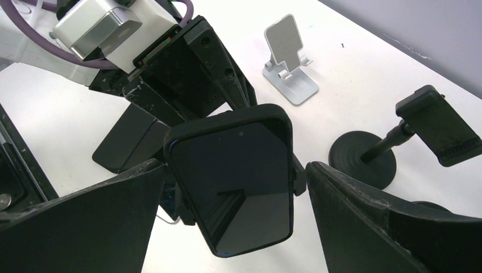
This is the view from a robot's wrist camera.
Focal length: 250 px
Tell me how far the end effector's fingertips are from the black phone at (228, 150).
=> 1.3 cm
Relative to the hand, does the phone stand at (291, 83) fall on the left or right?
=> right
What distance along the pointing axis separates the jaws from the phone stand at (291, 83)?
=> 31.8 cm
